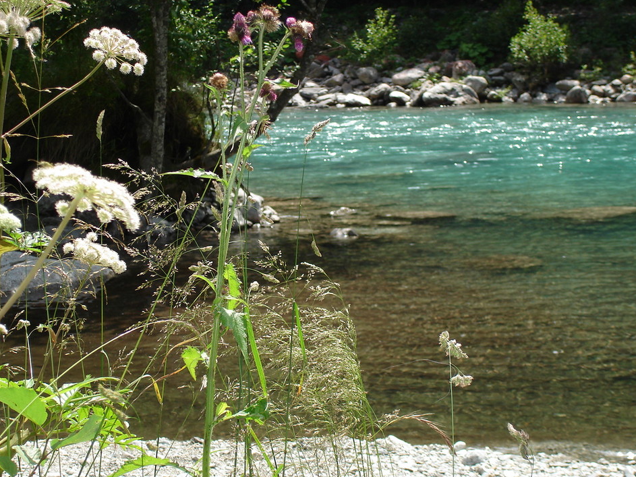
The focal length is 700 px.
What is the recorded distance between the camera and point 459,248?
20.9 ft

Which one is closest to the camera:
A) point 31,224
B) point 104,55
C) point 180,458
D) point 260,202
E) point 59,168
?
point 59,168

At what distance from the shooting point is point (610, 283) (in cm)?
528

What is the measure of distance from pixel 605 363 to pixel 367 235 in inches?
134

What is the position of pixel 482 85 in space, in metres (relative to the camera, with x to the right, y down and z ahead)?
(5.23, -4.87, 22.13)

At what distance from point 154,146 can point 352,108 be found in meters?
15.1

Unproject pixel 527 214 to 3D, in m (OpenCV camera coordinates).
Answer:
(2.36, -0.27, 7.85)

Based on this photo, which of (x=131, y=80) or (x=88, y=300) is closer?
(x=88, y=300)

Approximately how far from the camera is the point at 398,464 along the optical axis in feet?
9.33

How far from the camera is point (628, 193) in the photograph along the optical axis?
29.2 ft

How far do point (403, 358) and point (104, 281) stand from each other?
243 cm

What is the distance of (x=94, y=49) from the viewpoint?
6.54 metres

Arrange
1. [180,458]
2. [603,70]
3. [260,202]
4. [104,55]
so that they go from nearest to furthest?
[104,55]
[180,458]
[260,202]
[603,70]

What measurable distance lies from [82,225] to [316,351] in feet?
2.48

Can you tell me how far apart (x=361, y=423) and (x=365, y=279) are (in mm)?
3346

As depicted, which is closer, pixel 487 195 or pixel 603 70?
pixel 487 195

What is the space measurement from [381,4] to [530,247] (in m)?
29.5

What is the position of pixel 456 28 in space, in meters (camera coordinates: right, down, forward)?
(5.72, -8.63, 28.63)

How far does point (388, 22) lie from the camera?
2886 cm

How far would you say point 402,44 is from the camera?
1095 inches

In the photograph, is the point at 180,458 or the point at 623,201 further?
the point at 623,201

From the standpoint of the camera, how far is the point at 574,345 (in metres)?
4.16

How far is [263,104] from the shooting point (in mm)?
1717
